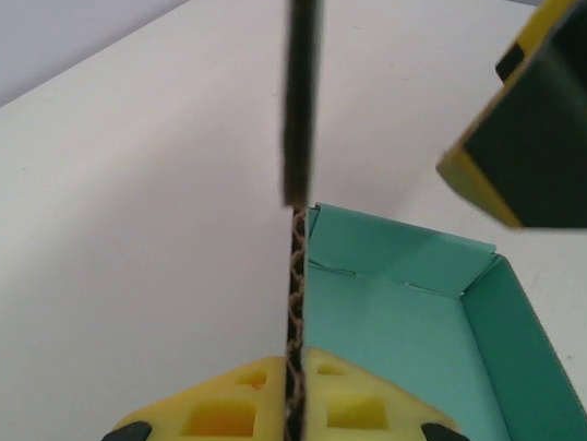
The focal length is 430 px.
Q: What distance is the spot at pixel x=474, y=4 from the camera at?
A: 53.6 cm
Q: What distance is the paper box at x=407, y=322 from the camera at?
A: 24.9 cm
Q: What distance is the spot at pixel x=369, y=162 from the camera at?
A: 35.5 cm
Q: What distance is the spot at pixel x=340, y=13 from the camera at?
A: 53.1 cm
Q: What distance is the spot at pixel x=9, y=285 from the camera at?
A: 28.4 cm
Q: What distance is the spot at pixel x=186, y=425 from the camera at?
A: 6.6 cm
